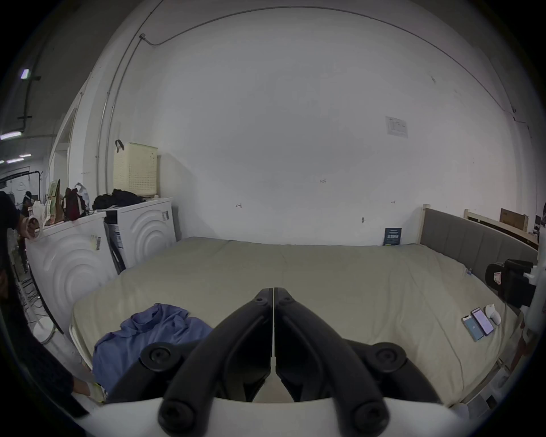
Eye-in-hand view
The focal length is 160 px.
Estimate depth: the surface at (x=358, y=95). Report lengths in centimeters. 92.7
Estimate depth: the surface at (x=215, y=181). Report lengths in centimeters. 124.8
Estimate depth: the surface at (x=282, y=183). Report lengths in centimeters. 117.5
